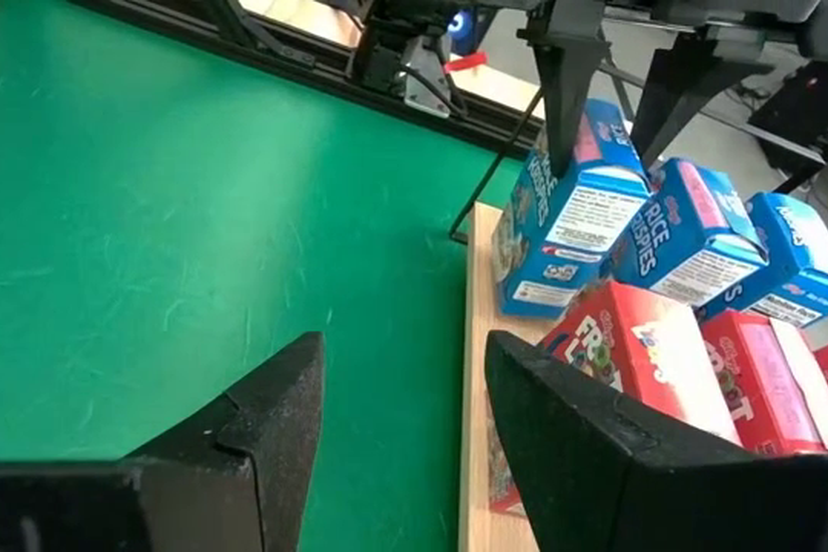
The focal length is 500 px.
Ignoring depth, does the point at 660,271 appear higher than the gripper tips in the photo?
Yes.

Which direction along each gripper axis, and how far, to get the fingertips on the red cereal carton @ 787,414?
I'd say 15.7 centimeters to the right, 6.7 centimeters down and 7.0 centimeters forward.

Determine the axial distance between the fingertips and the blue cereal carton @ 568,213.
That'd be 16.5 centimeters.

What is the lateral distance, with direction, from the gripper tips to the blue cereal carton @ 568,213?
Just about 9.5 centimeters to the right.

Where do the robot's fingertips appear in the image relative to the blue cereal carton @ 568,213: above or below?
In the image, the robot's fingertips are below the blue cereal carton @ 568,213.

